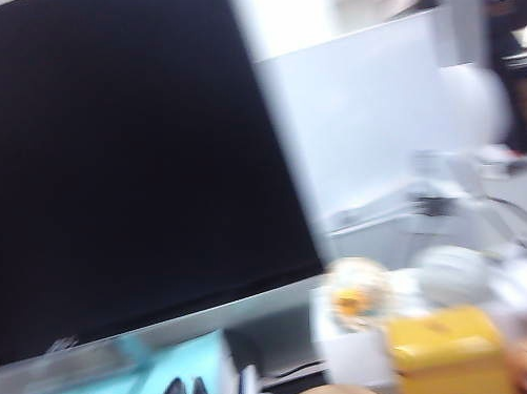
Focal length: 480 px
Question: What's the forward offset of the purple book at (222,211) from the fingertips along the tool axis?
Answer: not in view

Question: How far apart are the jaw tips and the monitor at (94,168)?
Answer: around 34 centimeters

